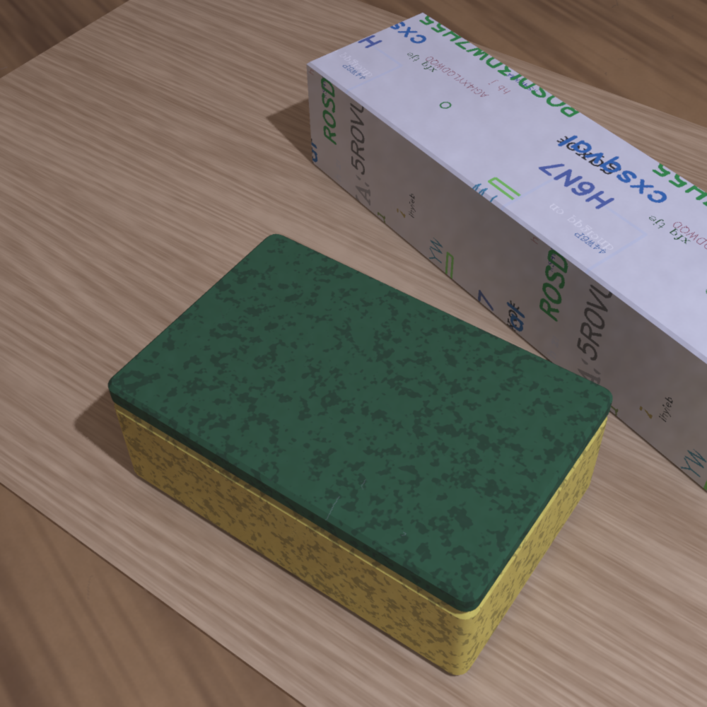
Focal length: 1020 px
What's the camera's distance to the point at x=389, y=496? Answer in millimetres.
204
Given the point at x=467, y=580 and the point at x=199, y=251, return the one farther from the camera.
point at x=199, y=251
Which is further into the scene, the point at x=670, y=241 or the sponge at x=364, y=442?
point at x=670, y=241
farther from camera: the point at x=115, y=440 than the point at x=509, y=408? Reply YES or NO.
YES.
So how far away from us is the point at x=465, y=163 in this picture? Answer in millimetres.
268
